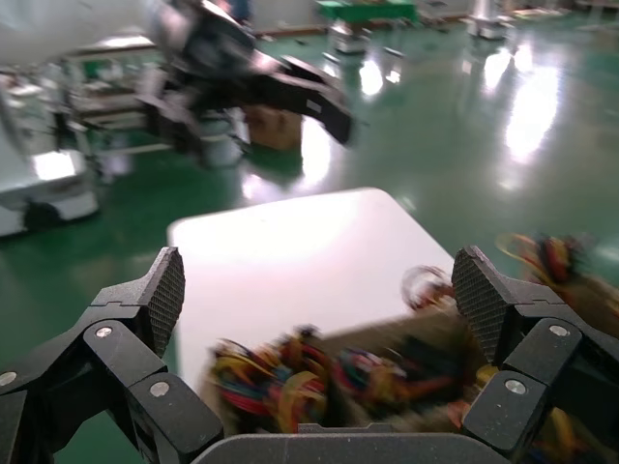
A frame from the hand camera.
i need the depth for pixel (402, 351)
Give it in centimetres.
38.7 centimetres from the camera.
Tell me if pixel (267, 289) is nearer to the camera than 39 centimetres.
No
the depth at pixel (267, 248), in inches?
34.9 inches or so.
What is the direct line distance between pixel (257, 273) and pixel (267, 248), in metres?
Around 0.079 metres, point to point.
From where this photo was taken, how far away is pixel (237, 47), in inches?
Depth: 12.7 inches.
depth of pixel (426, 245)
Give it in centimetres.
Approximately 89.8 centimetres.
